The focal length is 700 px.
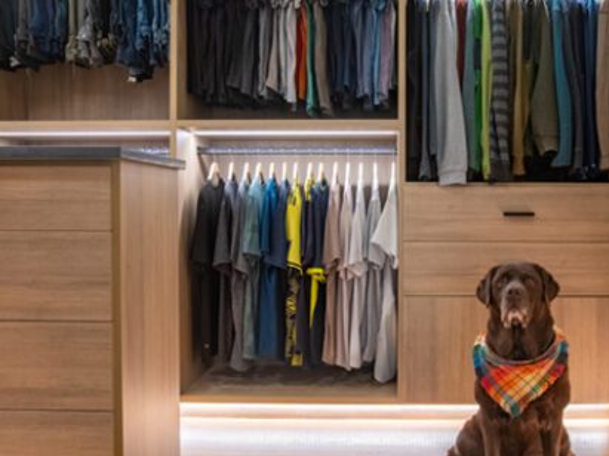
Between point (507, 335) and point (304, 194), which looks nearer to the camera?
point (507, 335)

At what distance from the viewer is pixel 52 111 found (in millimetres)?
3933

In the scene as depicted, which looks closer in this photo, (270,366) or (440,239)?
(440,239)

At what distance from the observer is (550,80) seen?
3038 mm

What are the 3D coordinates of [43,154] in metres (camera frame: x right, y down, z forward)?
(-0.62, -0.18, 1.74)

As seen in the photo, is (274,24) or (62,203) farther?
(274,24)

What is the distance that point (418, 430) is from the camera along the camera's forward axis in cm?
300

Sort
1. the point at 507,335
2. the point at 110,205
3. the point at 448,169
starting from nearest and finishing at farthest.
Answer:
the point at 110,205, the point at 507,335, the point at 448,169

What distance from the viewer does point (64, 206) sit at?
1773 mm

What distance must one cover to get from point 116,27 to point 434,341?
2099 mm

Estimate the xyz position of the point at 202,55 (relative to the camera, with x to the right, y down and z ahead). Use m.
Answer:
(-0.49, -0.83, 3.40)

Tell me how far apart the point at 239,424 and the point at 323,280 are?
746mm

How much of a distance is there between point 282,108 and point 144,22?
0.78 metres

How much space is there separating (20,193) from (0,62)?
2196 mm

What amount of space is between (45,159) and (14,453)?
2.42 feet

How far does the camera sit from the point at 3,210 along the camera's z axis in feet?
5.88

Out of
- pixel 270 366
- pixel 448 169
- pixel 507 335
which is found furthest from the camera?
pixel 270 366

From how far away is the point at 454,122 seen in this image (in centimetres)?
304

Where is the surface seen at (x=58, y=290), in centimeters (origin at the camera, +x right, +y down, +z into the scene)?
(-61, 16, 179)

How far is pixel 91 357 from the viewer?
1.78 metres

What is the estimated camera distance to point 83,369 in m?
1.78

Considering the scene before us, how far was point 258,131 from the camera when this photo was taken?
322 centimetres

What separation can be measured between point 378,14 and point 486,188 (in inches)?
37.7
